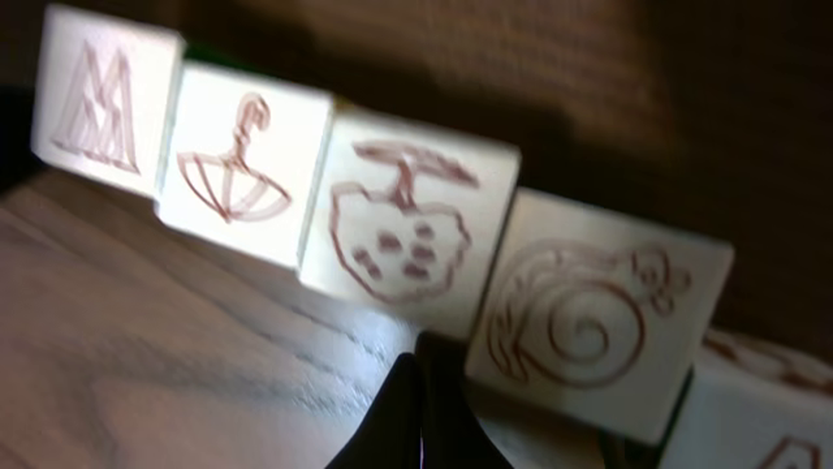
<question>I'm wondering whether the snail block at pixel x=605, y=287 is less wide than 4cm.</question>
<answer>Yes.</answer>
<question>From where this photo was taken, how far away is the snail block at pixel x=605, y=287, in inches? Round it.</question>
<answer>2</answer>
